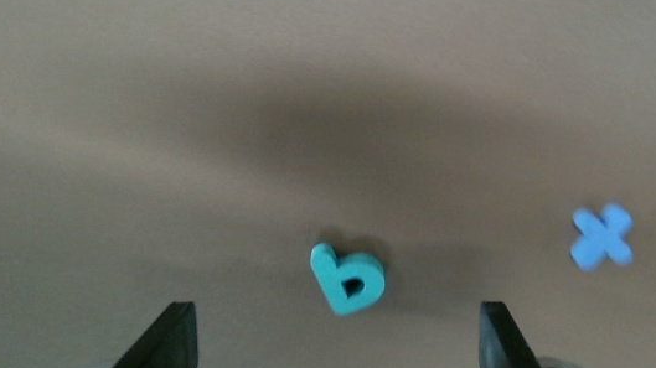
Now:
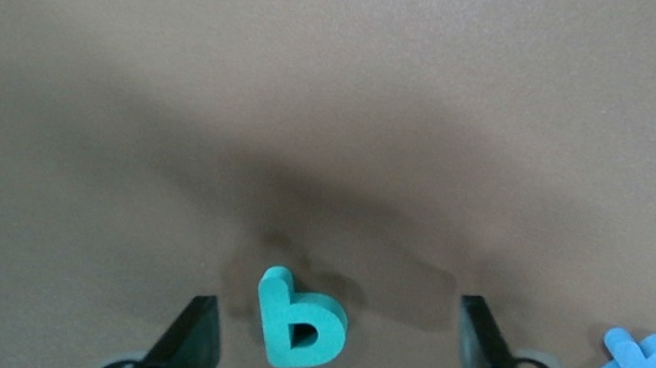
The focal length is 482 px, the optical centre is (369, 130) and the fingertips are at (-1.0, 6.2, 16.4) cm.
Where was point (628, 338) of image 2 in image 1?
[590, 215]
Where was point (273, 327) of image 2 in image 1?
[329, 287]
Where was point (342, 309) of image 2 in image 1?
[377, 260]
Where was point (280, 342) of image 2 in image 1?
[338, 296]
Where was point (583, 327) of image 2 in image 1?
[557, 217]
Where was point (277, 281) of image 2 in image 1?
[322, 255]
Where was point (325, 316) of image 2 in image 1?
[365, 269]
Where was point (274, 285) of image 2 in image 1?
[321, 258]
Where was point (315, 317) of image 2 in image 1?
[358, 272]
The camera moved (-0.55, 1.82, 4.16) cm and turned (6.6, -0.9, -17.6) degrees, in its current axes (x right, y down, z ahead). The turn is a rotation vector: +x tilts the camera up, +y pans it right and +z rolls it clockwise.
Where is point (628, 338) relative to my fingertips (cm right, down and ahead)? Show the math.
In image 1: (590, 215)
Lens distortion: small
With the camera's turn undone = (590, 215) rotated by (-6.6, 0.9, 17.6) degrees = (561, 341)
Shift in x = 561 - 628 = -67 px
Pixels from centre = 561 - 369 = 192 px
Depth = (focal length · move right - pixels from centre · move ahead) / shift = (482 · (-0.55) - 192 · 4.16) / (-67) = (-265.1 - 798.72) / (-67) = -1063.82 / (-67) = 15.9 cm
Right of the camera = (x - centre x) · depth / focal length = (628 - 369) · 15.9 / 482 = 8.5 cm
Down from the camera = (y - centre y) · depth / focal length = (338 - 130) · 15.9 / 482 = 6.9 cm
From the fingertips = (right, down, depth) - fingertips = (8.5, 6.9, 15.9) - (-1.0, 6.2, 16.4) = (9.5, 0.7, -0.5) cm
Would the fingertips close on that exact spot? no
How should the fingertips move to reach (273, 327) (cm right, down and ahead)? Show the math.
In image 1: (329, 287)
Lens distortion: small
With the camera's turn undone = (329, 287) rotated by (-6.6, 0.9, 17.6) degrees = (279, 330)
Shift in x = 279 - 273 = 6 px, too small to triangulate
Depth ≈ 15.1 cm
Right of the camera = (x - centre x) · depth / focal length = (273 - 369) · 15.1 / 482 = -3.0 cm
Down from the camera = (y - centre y) · depth / focal length = (327 - 130) · 15.1 / 482 = 6.2 cm
From the fingertips = (right, down, depth) - fingertips = (-3.0, 6.2, 15.1) - (-1.0, 6.2, 16.4) = (-2.0, 0.0, -1.3) cm
Would the fingertips close on that exact spot? yes
